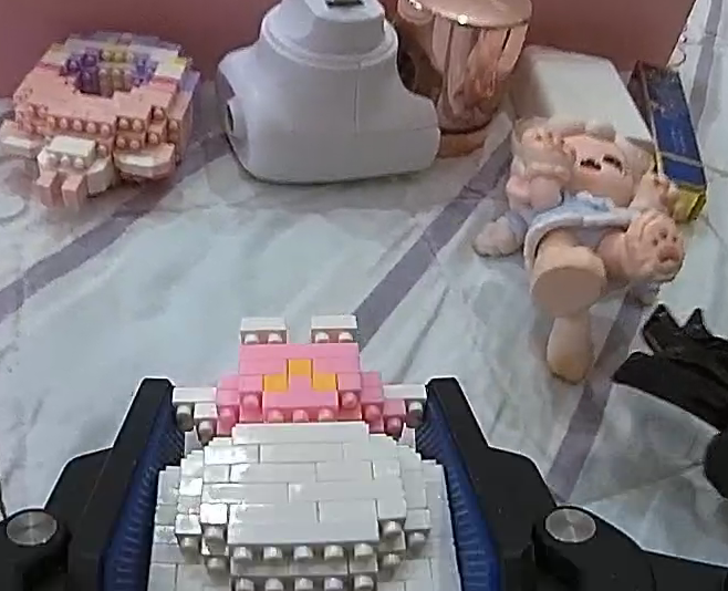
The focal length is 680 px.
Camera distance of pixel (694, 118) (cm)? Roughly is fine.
Approx. 26 cm.
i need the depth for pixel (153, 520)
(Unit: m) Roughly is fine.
Approx. 0.09 m.
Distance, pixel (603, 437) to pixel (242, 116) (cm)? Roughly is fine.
Approx. 13 cm.
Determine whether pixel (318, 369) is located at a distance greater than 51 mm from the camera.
Yep.
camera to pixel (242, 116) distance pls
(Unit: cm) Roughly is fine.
Approx. 18 cm.
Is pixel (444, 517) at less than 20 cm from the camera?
Yep.
